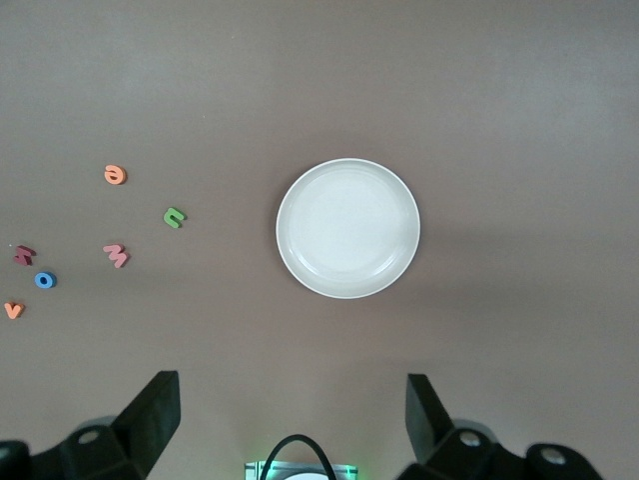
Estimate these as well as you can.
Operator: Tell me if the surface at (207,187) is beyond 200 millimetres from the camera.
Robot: yes
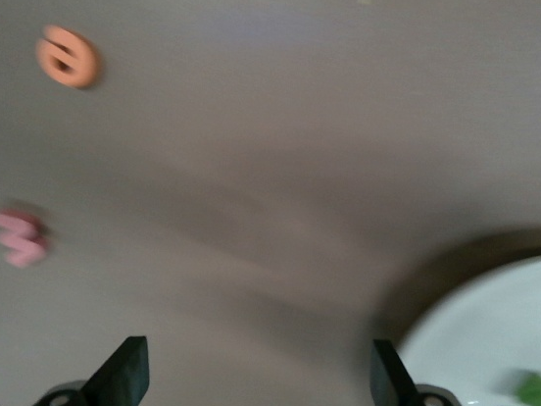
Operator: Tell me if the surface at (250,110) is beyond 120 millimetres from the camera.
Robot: yes
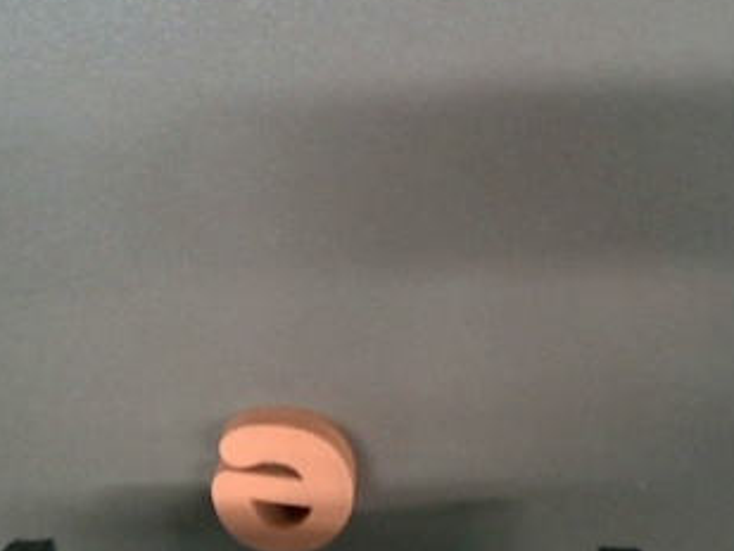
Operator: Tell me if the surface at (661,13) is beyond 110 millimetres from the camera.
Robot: yes
